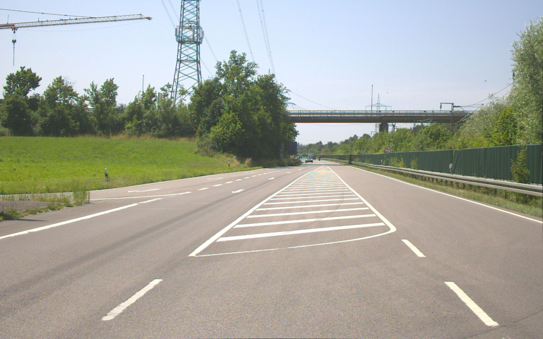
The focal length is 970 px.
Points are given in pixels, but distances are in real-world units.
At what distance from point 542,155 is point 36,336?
951 inches

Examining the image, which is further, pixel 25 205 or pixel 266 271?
pixel 25 205

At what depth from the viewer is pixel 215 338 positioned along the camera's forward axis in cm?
812

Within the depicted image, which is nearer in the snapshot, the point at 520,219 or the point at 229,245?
the point at 229,245

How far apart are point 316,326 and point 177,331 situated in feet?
4.05

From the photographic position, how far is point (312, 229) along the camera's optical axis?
20.1 m

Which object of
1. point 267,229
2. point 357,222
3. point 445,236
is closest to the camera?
point 445,236

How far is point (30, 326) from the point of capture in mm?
8729

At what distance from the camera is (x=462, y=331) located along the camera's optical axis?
8463 mm

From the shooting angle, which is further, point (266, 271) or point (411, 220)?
point (411, 220)

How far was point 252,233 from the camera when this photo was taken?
19.0 m

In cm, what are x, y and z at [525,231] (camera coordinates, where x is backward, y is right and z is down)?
(-1985, 524, 133)

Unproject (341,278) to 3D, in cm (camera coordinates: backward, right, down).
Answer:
(-1209, 89, 140)

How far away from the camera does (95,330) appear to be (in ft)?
27.9

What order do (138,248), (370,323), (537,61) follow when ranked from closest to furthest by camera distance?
(370,323) < (138,248) < (537,61)

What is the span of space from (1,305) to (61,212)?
50.8ft

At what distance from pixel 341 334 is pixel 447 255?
7007 mm

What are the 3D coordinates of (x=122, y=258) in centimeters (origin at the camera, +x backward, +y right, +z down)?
(-1442, -220, 137)

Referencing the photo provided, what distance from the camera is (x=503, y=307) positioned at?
9.96 m

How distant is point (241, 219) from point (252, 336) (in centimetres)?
1446

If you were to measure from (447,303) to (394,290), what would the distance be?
3.71ft

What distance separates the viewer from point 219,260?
14.2 metres

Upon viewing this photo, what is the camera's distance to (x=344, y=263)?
1384 centimetres
